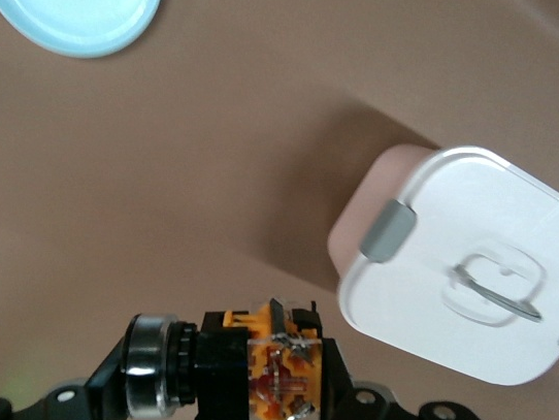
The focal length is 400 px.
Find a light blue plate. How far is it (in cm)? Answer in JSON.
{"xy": [76, 9], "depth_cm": 42.8}
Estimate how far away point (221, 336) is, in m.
0.133
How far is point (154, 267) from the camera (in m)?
0.560
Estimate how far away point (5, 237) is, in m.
0.517
